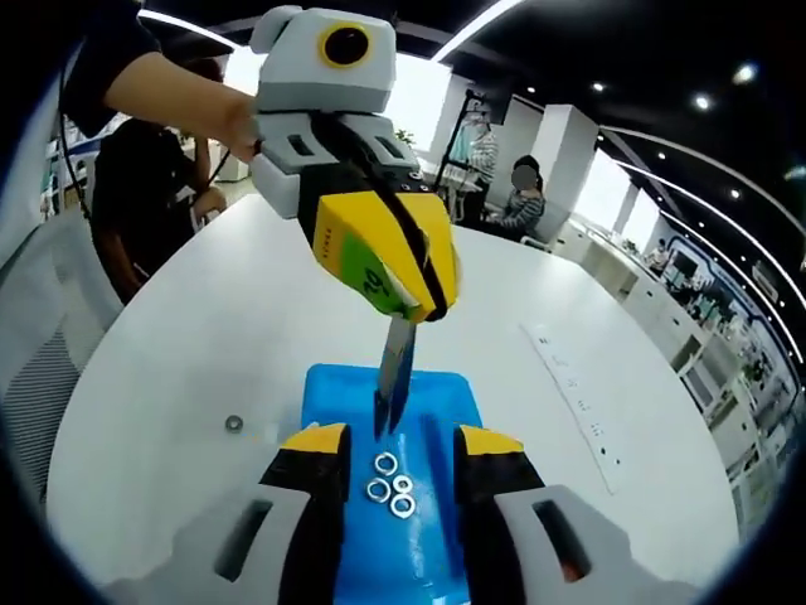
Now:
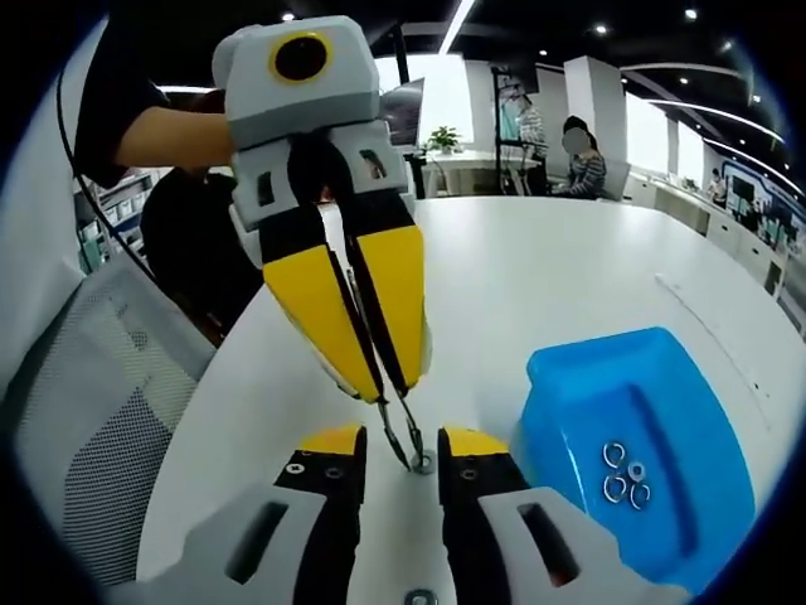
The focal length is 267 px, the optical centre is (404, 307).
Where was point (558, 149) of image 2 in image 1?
[505, 181]
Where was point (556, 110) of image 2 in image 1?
[516, 144]
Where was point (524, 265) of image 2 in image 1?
hidden
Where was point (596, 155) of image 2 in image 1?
[538, 196]
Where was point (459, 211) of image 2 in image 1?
hidden
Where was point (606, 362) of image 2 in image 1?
hidden
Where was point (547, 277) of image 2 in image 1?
hidden
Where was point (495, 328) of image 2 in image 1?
[330, 337]
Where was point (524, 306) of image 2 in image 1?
[365, 325]
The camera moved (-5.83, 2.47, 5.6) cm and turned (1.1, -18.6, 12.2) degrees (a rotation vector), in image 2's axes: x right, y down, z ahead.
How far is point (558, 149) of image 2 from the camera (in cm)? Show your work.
Same point in image 1: (505, 181)
Lens distortion: too large to triangulate
Depth ≈ 305.0 cm
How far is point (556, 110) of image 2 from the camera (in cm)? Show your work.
Same point in image 1: (516, 144)
Lens distortion: too large to triangulate
Depth ≈ 287.7 cm
